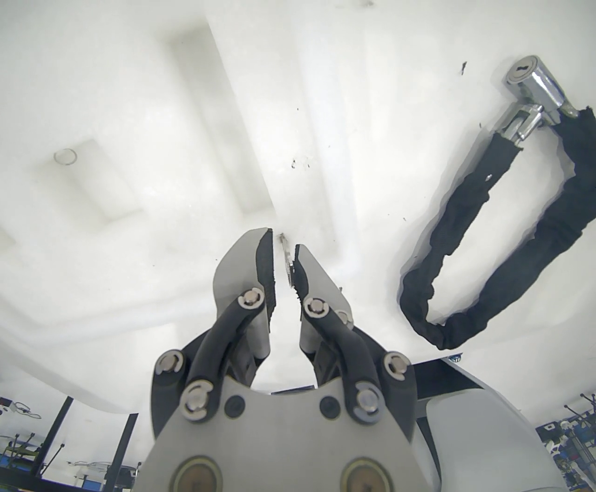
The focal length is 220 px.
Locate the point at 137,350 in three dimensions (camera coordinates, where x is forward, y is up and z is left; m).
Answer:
(0.262, -0.121, 0.180)

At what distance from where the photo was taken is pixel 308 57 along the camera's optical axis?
8.4 cm

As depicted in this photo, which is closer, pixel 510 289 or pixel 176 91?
pixel 176 91

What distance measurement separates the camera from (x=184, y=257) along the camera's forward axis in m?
0.14

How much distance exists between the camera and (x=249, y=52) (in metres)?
0.08

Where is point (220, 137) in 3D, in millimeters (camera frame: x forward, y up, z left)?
(105, 54, 31)

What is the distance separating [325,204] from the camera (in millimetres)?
123

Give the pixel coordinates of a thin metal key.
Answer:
(289, 264)

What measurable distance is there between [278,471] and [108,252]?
14.6 centimetres

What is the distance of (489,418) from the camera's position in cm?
35.8

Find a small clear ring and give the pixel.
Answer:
(65, 156)

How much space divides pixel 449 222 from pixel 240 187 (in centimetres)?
15.7

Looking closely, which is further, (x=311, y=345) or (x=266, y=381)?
(x=266, y=381)

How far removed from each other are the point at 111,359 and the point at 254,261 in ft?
0.97

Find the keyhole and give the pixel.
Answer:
(523, 69)

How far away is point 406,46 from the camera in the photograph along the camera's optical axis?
0.365ft

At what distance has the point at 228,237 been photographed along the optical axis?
136 mm

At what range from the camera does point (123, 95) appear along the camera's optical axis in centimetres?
8.9

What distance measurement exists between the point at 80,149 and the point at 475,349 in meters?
0.49

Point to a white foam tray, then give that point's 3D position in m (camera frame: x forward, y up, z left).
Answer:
(138, 139), at (0.100, 0.052, 0.068)

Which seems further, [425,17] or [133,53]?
[425,17]
